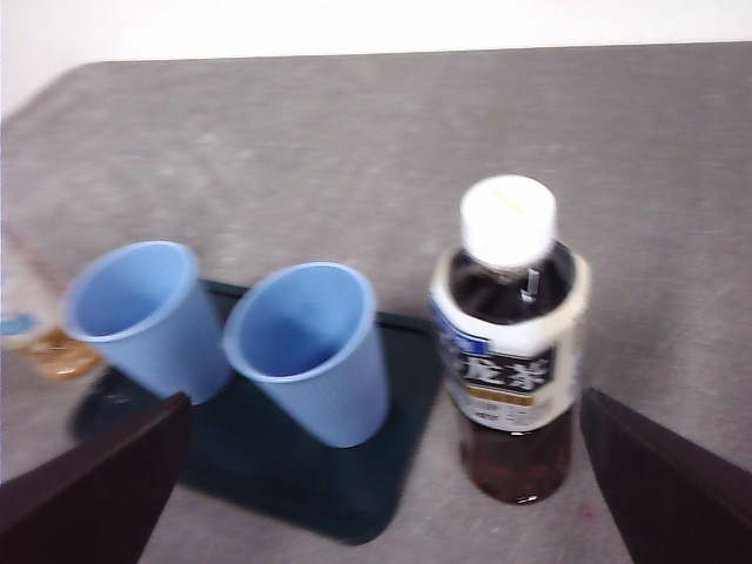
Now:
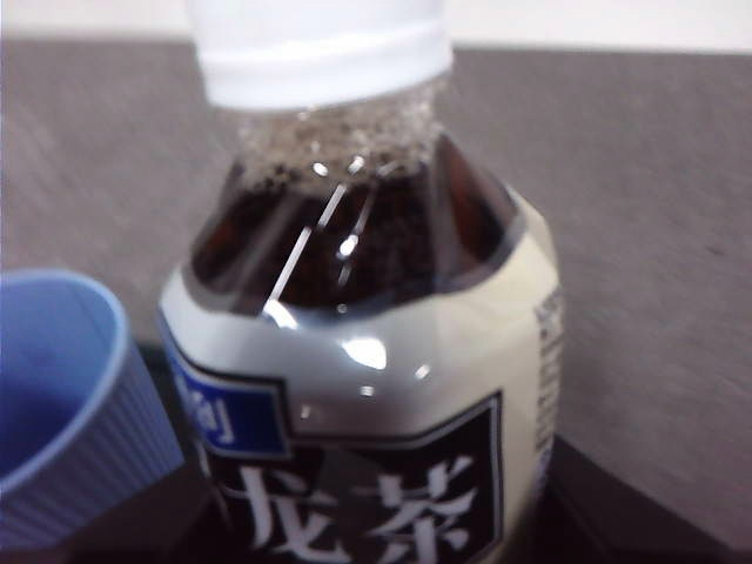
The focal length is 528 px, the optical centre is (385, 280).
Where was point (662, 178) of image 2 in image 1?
[730, 158]
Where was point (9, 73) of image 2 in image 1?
[195, 88]
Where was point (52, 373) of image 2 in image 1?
[314, 312]
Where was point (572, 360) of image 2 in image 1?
[637, 306]
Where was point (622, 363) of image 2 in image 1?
[675, 309]
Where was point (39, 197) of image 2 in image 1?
[246, 194]
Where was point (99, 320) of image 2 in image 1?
[347, 283]
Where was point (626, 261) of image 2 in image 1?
[689, 231]
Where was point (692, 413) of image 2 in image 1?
[724, 343]
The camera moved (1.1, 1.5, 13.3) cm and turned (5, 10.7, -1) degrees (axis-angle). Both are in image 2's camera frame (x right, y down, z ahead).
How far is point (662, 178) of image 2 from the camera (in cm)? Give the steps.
In image 1: (730, 158)
Lens distortion: small
Without the rotation = (730, 158) rotated by (-5, -10.7, 1) degrees = (601, 219)
Disparity in x = 601 - 662 = -61 px
Pixels from centre = 601 - 385 = 216 px
Depth = (focal length × move right - pixels from centre × move ahead) / disparity = (528 × 1.1 - 216 × 13.3) / (-61) = (580.8 - 2872.8) / (-61) = -2292 / (-61) = 37.6 cm
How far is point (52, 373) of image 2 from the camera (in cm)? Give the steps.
In image 1: (314, 312)
Lens distortion: small
Without the rotation = (314, 312) rotated by (-5, -10.7, 1) degrees = (208, 359)
Disparity in x = 208 - 52 = 156 px
Pixels from centre = 208 - 385 = -177 px
Depth = (focal length × move right - pixels from centre × move ahead) / disparity = (528 × 1.1 - (-177) × 13.3) / 156 = (580.8 - (-2354.1)) / 156 = 2934.9 / 156 = 18.8 cm
